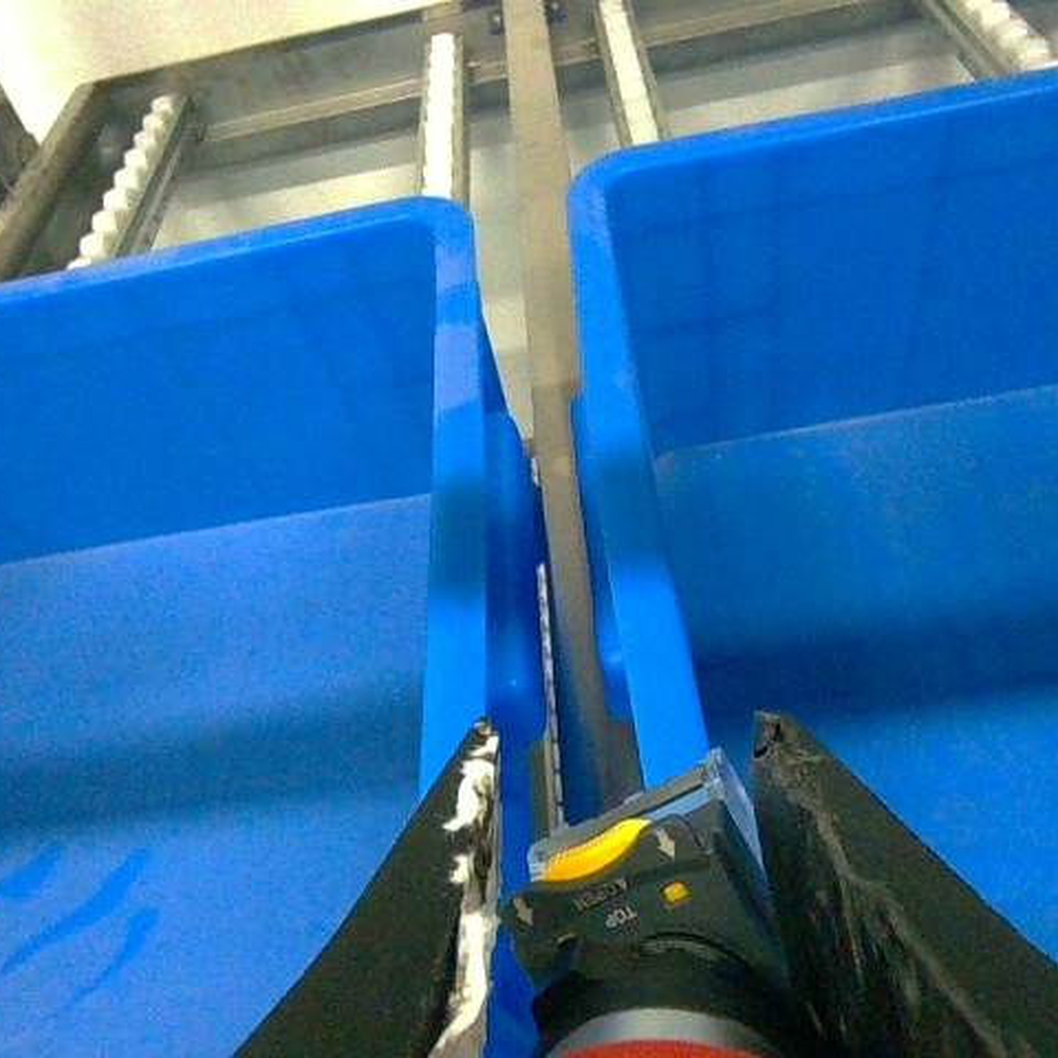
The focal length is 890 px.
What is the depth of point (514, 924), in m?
0.10
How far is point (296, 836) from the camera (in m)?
0.37
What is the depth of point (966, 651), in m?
0.37
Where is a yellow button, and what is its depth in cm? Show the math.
Pixel: (580, 860)
Edges: (541, 881), (645, 827)
Apparent span = √((645 - 541)² + (881 - 827)²) = 117 px
Actual span ≈ 1.2 cm
Depth = focal length · actual span / apparent span = 890 · 1.2 / 117 = 9.1 cm
